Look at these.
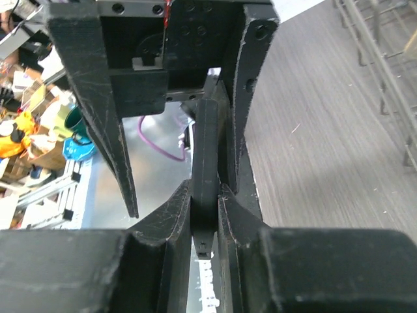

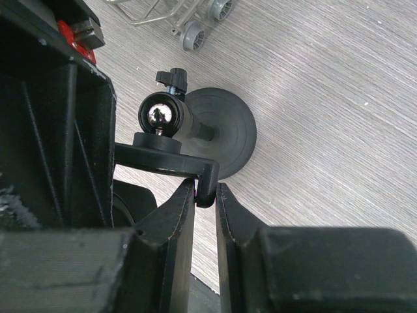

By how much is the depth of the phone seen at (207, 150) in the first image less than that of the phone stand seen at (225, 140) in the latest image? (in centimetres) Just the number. 17.8
